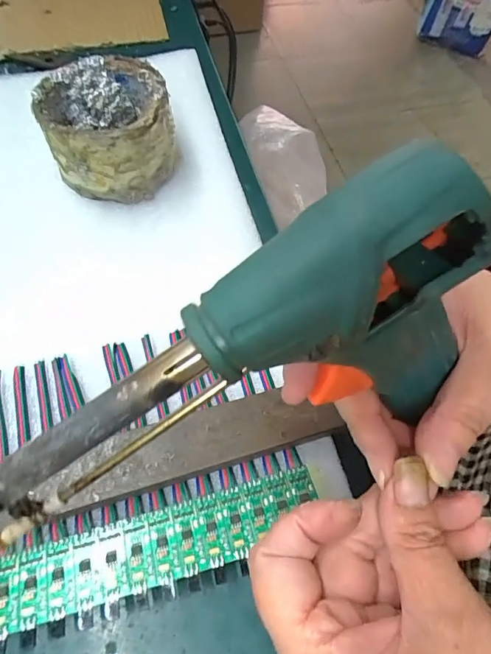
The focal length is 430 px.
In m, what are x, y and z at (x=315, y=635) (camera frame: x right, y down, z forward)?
(0.022, 0.095, 0.133)

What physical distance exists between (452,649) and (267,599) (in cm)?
5.6

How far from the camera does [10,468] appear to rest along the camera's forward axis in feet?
0.416

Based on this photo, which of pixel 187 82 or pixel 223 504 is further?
pixel 187 82

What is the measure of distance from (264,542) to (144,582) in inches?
2.97

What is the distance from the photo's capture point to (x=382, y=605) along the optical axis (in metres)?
0.161

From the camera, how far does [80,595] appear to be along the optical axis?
19.3cm

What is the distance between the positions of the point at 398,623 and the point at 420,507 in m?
0.037

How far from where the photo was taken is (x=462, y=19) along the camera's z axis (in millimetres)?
1844

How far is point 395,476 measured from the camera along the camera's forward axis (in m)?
0.157

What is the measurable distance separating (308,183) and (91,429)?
2.256 feet

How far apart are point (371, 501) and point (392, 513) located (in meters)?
0.017

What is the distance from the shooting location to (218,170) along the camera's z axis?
330 millimetres

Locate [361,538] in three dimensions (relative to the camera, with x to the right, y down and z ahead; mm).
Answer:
(45, 81, 165)

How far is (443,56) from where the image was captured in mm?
1901

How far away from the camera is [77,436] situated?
12.6 cm

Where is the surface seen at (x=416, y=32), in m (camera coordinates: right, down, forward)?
(0.770, -1.332, 1.942)

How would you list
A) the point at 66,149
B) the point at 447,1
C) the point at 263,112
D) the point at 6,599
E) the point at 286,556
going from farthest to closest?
the point at 447,1
the point at 263,112
the point at 66,149
the point at 6,599
the point at 286,556

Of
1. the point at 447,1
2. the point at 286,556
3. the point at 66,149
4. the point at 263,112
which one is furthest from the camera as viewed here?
the point at 447,1

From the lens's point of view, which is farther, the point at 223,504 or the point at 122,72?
the point at 122,72

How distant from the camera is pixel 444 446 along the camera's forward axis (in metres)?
0.157

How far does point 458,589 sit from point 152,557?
13.2 centimetres

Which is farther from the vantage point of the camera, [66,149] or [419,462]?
[66,149]
